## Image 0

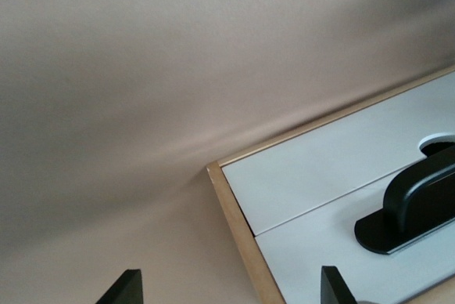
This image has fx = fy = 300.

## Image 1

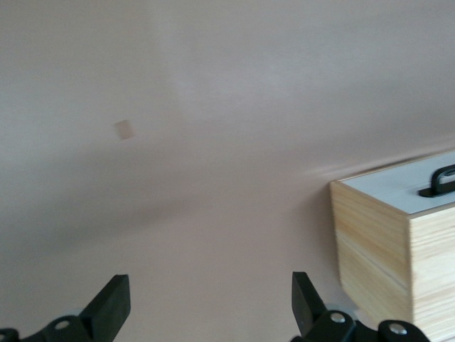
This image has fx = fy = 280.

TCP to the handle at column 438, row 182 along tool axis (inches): 9.7
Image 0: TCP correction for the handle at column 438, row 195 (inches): right: 5.3, up: 1.3
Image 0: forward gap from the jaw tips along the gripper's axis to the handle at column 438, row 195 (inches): 1.6
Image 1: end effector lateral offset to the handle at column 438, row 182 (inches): right: 12.6
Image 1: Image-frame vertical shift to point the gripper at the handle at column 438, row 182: up
